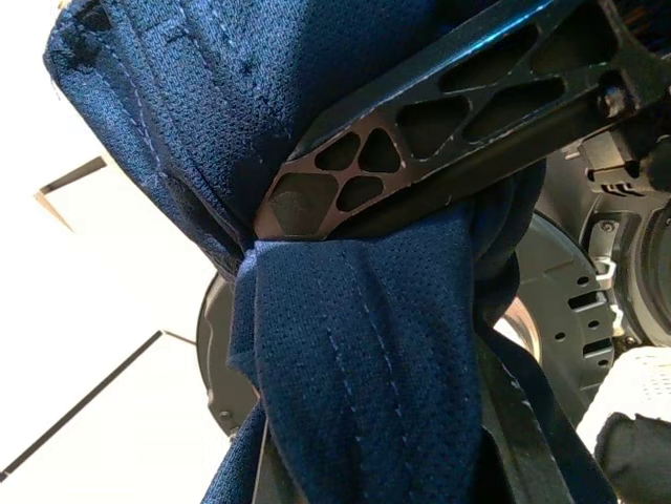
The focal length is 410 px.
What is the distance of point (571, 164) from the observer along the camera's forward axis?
1.155ft

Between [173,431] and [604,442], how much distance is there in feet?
3.55

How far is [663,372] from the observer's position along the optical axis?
1.312 feet

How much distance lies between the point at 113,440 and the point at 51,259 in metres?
0.62

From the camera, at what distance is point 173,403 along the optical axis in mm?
1239

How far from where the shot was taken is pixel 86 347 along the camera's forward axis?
1.47 meters

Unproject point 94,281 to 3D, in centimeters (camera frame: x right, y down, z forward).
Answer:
(-84.2, 8.7, 146.5)

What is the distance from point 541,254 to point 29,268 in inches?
59.36

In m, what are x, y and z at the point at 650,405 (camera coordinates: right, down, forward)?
(0.300, 0.139, 0.382)

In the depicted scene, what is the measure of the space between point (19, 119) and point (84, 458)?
40.95 inches

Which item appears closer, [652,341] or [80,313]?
[652,341]

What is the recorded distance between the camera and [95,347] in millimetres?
1492

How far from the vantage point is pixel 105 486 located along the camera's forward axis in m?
1.07

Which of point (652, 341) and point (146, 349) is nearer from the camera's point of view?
point (652, 341)

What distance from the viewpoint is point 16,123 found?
49.41 inches

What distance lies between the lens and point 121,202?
92.5 cm

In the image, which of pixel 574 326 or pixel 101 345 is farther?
pixel 101 345

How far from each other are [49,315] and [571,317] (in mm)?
1543

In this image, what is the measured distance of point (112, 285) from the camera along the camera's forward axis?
4.956ft

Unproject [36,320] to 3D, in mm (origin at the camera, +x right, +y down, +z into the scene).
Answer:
(-970, 208, 1348)

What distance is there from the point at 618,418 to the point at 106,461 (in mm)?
1254
